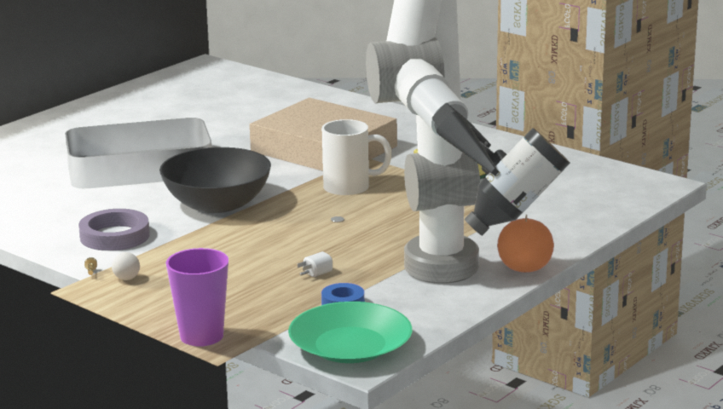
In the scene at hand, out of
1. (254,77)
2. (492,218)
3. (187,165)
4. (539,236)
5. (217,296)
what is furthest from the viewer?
(254,77)

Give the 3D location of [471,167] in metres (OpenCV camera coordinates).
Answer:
(0.151, -0.051, 2.311)

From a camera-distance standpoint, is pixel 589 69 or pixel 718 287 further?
pixel 718 287

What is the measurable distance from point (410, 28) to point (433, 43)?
0.120 ft

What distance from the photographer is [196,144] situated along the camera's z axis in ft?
9.354

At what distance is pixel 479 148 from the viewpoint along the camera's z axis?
2005 mm

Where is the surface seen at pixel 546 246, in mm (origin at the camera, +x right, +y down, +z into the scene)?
(260, 59, 2348)

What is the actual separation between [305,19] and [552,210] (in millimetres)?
3556

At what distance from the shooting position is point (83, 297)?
7.631 ft

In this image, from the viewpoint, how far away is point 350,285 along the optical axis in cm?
230.7

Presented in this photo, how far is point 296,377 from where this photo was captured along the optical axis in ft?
7.053

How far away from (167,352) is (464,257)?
49.64 inches

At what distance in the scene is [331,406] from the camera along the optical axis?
3.924 meters

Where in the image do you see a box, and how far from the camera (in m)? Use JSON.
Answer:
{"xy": [304, 131], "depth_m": 2.772}

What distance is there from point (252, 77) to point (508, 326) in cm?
113.9

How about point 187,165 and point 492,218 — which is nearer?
point 492,218

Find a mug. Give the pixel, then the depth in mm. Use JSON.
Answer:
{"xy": [349, 157], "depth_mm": 2626}

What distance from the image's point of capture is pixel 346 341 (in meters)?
2.187

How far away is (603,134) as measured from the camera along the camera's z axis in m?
3.685
